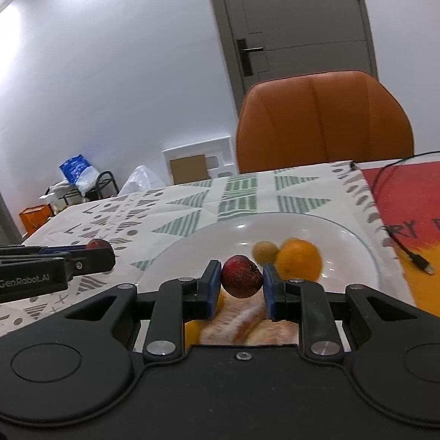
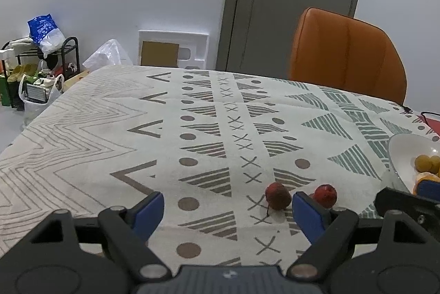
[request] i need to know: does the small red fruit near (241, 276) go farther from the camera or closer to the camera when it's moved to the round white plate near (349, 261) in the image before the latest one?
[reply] Farther.
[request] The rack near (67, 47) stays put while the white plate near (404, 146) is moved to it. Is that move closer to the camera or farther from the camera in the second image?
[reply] Farther.
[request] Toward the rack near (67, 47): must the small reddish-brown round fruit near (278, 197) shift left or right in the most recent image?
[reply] Left.
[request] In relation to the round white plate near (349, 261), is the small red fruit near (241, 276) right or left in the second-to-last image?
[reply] Left.
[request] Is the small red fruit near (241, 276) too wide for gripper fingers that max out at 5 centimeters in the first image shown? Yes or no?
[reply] No.
